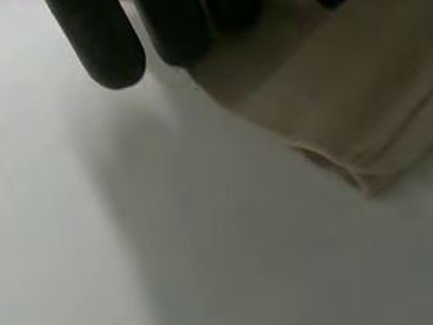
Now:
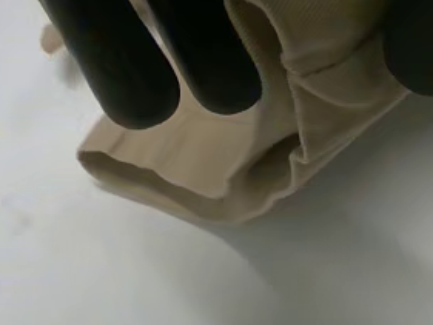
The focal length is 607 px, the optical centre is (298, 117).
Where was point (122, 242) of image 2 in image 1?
[19, 136]
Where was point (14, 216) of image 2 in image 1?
out of view
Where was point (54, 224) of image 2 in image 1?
out of view
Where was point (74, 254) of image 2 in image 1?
out of view
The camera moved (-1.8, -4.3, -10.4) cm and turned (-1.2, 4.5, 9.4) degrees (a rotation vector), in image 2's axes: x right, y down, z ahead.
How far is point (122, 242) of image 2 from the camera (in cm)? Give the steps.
In image 1: (19, 136)
Lens distortion: small
With the camera's turn undone = (19, 136) rotated by (1.2, -4.5, -9.4) degrees = (-34, 175)
Parallax in x = -34 − 122 = -156 px
Pixels from centre = -34 − 298 = -332 px
Depth = (focal length × move right − pixels from centre × move ahead) ÷ parallax = (607 × (-1.8) − (-332) × (-10.4)) ÷ (-156) = (-1092.6 − 3452.8) ÷ (-156) = -4545.4 ÷ (-156) = 29.1 cm
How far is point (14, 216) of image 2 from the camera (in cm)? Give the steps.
In image 1: out of view, so can't triangulate
Depth by eye ≈ 32.9 cm
